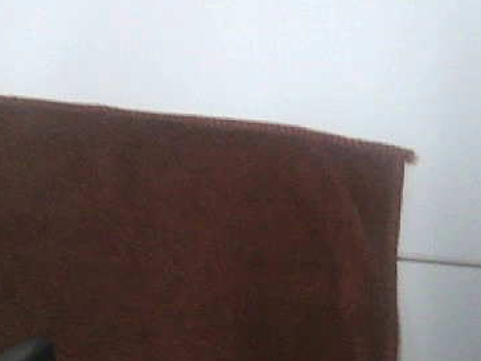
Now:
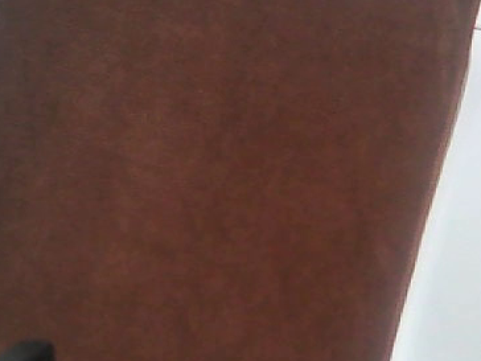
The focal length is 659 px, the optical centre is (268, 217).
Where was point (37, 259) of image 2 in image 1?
out of view
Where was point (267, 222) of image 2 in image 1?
out of view
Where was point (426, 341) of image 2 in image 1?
out of view
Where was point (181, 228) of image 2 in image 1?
out of view
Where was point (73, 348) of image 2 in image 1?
out of view
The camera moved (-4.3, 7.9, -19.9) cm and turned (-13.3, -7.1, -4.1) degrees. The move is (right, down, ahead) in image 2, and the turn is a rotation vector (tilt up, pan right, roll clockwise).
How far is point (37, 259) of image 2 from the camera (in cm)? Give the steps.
Match in image 1: out of view, so can't triangulate
Depth by eye ≈ 43.8 cm
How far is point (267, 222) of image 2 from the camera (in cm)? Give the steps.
Match in image 1: out of view, so can't triangulate
Depth by eye ≈ 42.3 cm
